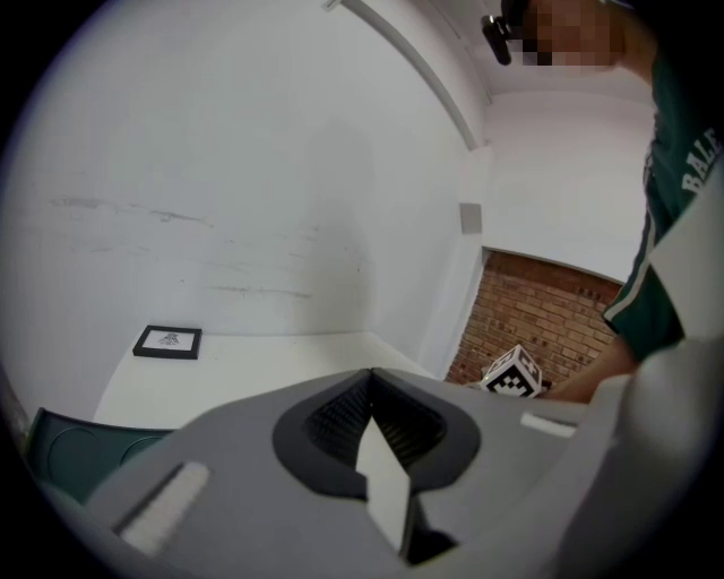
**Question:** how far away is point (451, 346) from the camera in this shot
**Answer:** approximately 1260 mm

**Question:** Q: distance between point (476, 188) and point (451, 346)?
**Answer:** approximately 1215 mm

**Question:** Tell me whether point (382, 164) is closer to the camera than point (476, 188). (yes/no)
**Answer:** yes

